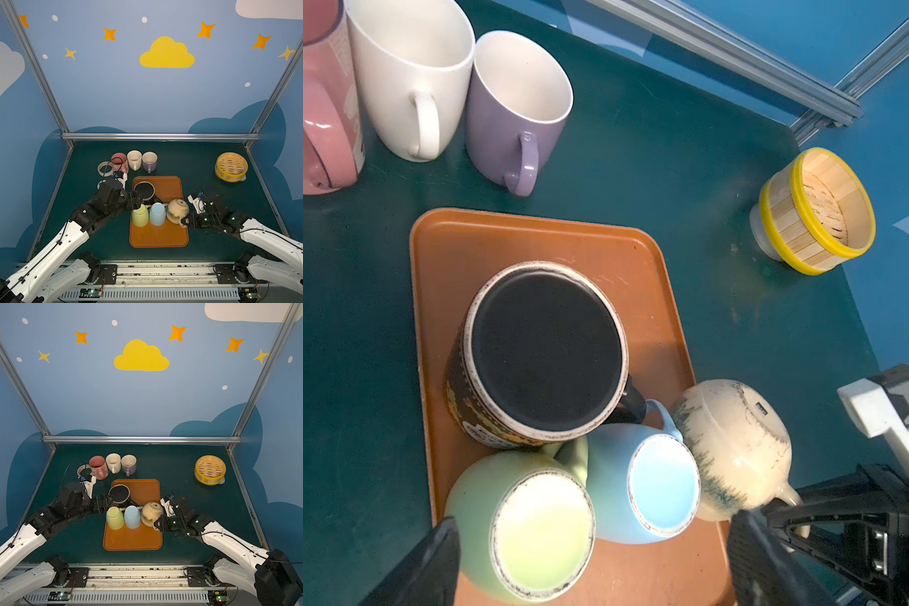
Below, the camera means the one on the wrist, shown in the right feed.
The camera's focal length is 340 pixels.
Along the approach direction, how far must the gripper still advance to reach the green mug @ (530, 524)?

It's 5.3 centimeters.

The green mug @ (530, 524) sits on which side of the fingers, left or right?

Left, that's it.

